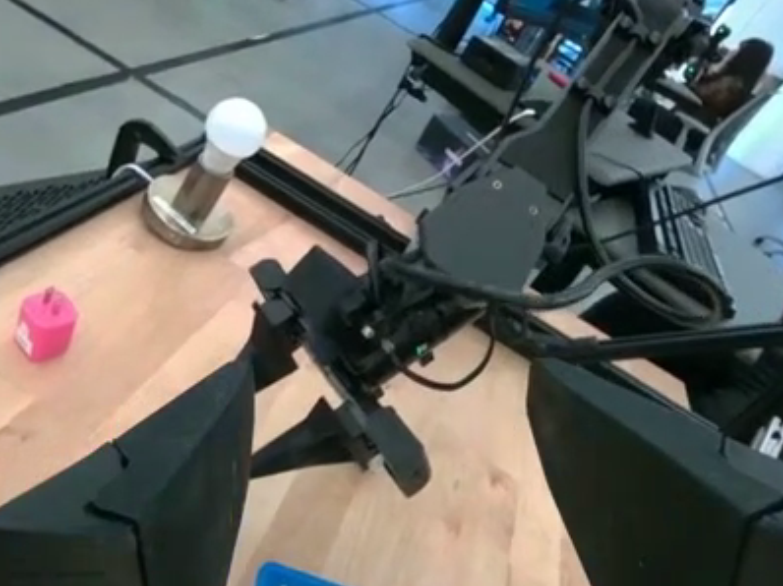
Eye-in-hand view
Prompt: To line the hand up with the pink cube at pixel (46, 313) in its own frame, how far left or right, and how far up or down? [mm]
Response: It's 218 mm to the left and 132 mm down in the gripper's frame.

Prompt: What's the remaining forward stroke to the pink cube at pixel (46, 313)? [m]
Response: 0.327 m ahead.

